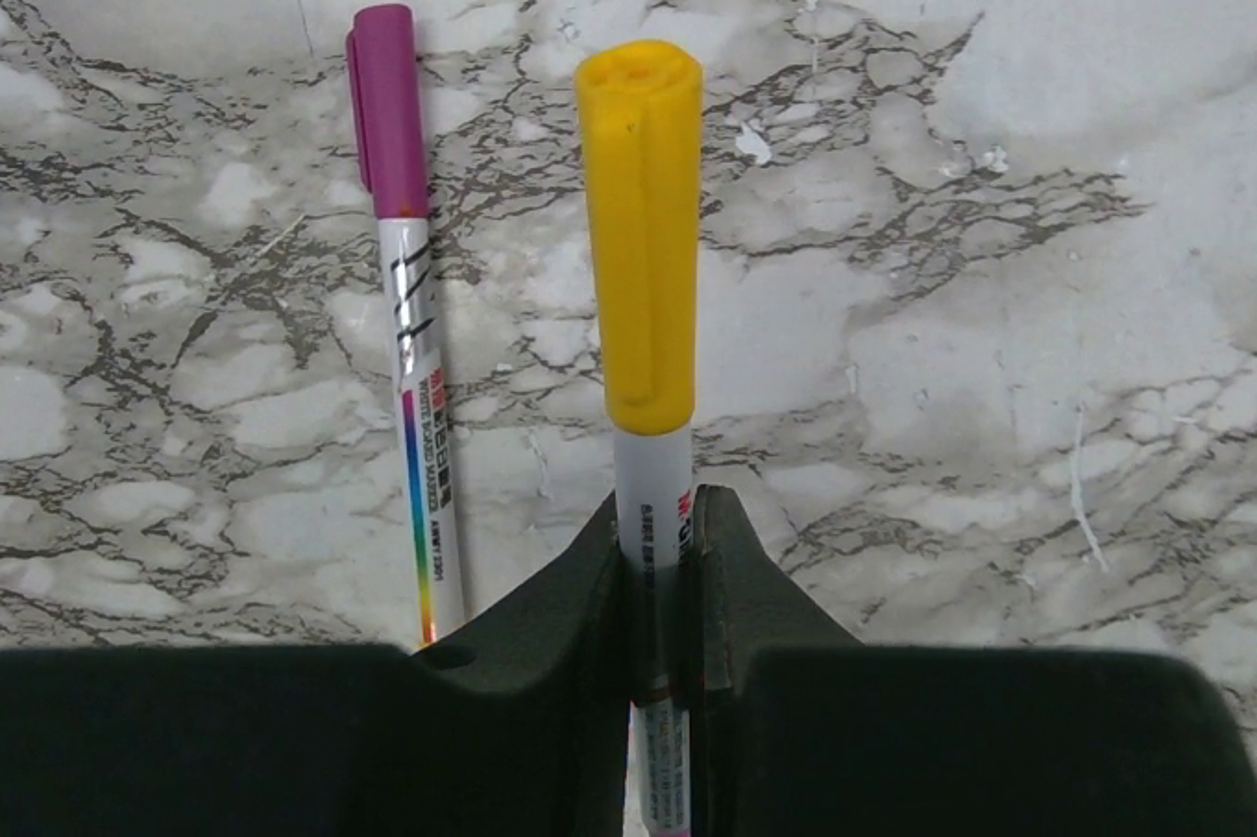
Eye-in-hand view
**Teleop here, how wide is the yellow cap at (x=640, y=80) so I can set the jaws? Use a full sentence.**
Side to side, the width of the yellow cap at (x=640, y=80) is about 11 mm.

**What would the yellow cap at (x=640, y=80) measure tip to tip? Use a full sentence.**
The length of the yellow cap at (x=640, y=80) is about 42 mm.

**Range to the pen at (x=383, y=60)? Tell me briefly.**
The camera depth at the pen at (x=383, y=60) is 159 mm.

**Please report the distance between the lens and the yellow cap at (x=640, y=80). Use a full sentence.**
Seen from the camera, the yellow cap at (x=640, y=80) lies at a depth of 75 mm.

